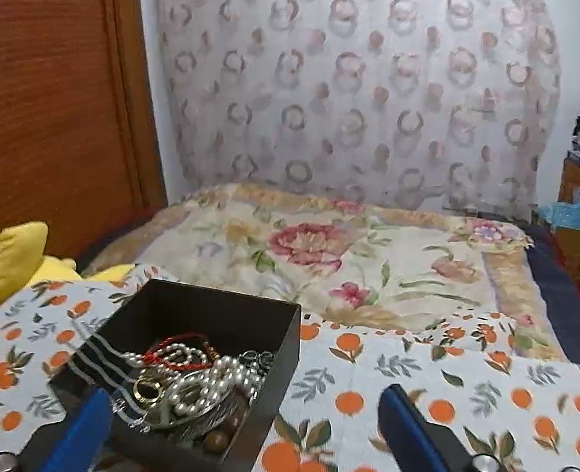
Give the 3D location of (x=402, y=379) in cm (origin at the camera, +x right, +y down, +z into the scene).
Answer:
(8.9, 10.5, 24.7)

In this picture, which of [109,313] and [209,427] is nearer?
[209,427]

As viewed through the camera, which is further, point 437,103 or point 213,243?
point 437,103

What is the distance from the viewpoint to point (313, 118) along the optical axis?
1.951m

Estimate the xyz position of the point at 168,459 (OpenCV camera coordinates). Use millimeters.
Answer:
(-62, 117, 153)

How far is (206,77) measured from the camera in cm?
197.2

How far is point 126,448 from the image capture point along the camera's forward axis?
0.557 ft

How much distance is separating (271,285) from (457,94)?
155.8cm

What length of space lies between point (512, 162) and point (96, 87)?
2000mm

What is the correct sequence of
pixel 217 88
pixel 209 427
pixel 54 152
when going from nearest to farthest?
pixel 209 427, pixel 54 152, pixel 217 88

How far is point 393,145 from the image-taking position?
1.902m

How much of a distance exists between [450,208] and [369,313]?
57.38 inches

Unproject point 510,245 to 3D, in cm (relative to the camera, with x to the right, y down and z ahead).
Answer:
(76.1, 0.1, 105.6)

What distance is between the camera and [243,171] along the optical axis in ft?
7.146

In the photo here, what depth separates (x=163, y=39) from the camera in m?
1.909

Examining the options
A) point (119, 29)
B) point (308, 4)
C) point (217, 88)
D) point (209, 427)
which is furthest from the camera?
point (217, 88)

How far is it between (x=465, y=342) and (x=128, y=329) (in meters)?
0.518

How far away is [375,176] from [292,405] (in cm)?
189.8

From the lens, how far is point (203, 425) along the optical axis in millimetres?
162

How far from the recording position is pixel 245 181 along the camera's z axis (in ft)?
7.239

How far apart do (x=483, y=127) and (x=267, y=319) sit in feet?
6.328

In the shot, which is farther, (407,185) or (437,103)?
(407,185)

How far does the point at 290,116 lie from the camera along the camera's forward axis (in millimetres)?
1975
